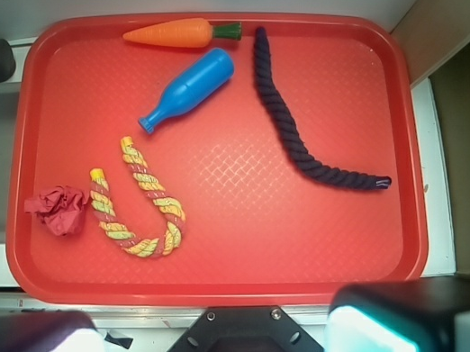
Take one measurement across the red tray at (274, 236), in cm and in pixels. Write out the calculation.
Physical span ≈ 42.5 cm
Edge pixels: (13, 162), (418, 157)
Span in the image = √((418 − 13)² + (162 − 157)²) = 405 px
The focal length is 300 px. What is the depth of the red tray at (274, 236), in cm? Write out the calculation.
Depth = focal length × physical span / span in the image = 300 × 42.5 / 405 = 31.5 cm
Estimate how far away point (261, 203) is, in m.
0.307
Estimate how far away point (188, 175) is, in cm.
31.0
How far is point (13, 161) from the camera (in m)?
0.300
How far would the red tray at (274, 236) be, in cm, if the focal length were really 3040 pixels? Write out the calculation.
Depth = focal length × physical span / span in the image = 3040 × 42.5 / 405 = 319.0 cm
